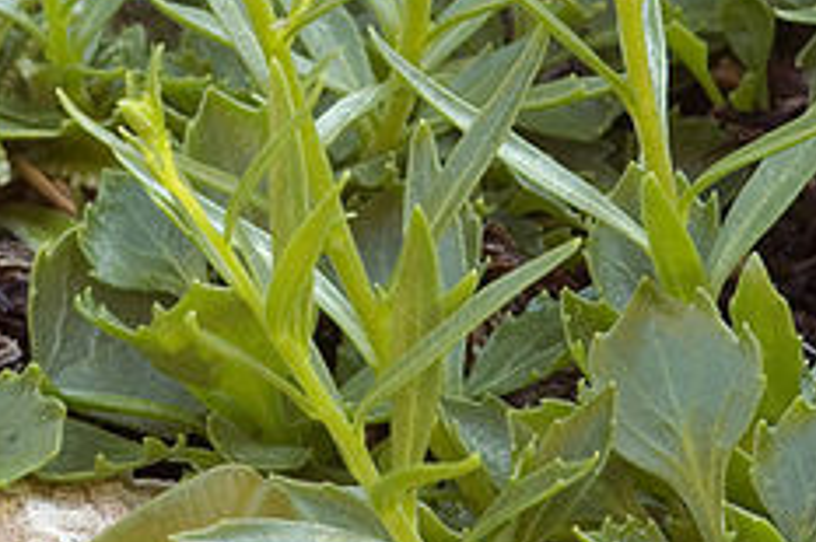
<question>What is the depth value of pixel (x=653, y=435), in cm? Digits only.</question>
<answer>47.7</answer>
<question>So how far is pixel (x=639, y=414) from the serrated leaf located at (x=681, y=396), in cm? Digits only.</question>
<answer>0.6</answer>
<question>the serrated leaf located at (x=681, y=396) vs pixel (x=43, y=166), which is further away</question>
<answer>pixel (x=43, y=166)</answer>
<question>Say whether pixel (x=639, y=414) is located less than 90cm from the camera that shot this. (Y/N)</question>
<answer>Y.</answer>
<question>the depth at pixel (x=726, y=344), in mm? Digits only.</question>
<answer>480</answer>
